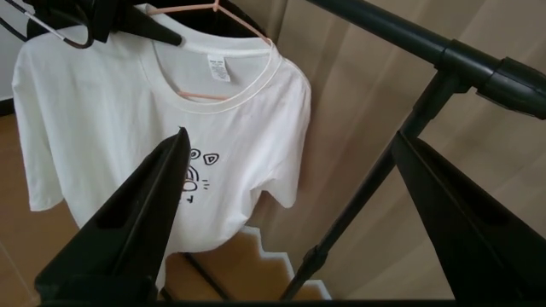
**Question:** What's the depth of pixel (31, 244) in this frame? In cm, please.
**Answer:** 104.8 cm

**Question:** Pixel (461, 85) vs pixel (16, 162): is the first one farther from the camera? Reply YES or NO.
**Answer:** NO

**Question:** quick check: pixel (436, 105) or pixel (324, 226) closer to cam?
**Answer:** pixel (436, 105)

